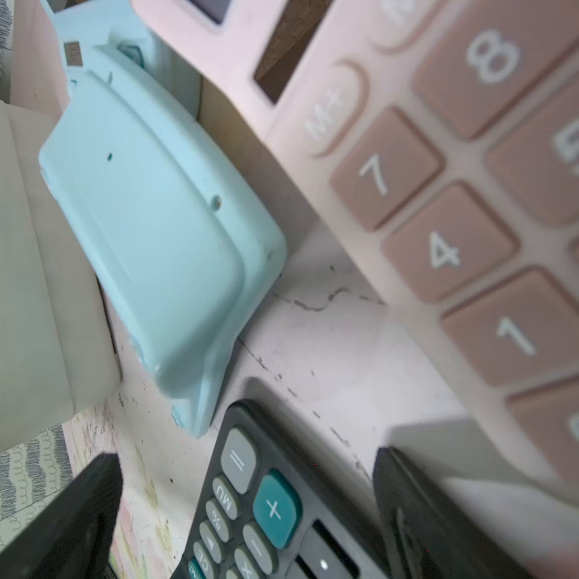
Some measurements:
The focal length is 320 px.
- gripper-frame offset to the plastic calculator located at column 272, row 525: Right by 0.010 metres; down by 0.037 metres; forward by 0.006 metres
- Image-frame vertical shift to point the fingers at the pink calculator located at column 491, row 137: Up
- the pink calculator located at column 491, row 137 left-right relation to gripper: Right
